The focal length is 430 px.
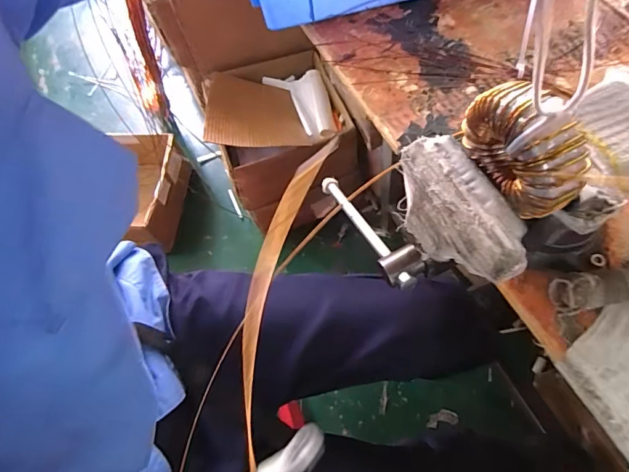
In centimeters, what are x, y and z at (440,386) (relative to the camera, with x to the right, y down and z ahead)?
(30.6, 36.0, 102.4)

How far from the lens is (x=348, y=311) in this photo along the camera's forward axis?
0.485 m

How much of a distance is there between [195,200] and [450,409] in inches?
36.63

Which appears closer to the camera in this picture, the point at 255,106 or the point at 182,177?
the point at 255,106

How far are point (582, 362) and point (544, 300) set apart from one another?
0.052m

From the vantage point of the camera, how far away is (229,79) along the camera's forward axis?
111.1cm

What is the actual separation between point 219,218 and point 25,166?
110.9cm

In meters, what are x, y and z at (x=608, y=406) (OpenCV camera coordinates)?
(0.218, 0.125, 0.307)

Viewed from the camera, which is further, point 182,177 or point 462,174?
point 182,177

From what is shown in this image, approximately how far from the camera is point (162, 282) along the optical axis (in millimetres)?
513

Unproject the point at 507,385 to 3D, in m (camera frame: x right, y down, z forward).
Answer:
(0.450, 0.345, 0.978)

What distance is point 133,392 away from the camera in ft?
1.017

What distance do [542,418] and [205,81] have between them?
1104mm

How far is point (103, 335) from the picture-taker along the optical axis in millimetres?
275

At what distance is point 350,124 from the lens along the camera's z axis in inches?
39.42

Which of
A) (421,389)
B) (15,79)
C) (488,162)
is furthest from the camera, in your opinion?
(421,389)

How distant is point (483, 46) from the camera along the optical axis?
1.551ft

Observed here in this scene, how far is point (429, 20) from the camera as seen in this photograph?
1.658 ft

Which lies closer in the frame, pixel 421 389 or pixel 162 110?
pixel 421 389

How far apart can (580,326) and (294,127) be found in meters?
0.822

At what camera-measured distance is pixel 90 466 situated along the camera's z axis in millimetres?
323

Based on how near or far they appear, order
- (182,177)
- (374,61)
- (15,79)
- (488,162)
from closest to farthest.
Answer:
(15,79) → (488,162) → (374,61) → (182,177)

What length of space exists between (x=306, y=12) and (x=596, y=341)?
17.98 inches
